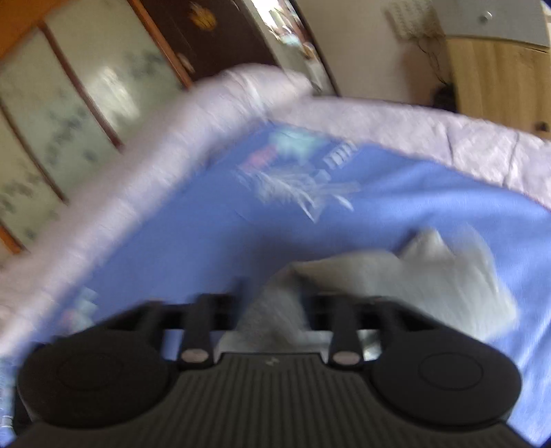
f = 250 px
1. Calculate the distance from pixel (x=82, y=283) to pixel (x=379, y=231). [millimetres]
Approximately 644 mm
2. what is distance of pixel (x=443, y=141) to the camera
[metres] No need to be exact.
Approximately 0.27 m
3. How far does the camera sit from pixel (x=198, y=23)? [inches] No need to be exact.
Approximately 63 in
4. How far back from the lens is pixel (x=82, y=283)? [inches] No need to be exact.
Approximately 20 in
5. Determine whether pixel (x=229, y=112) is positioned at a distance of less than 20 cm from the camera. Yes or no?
No
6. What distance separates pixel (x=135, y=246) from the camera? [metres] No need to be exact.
Approximately 0.48 m
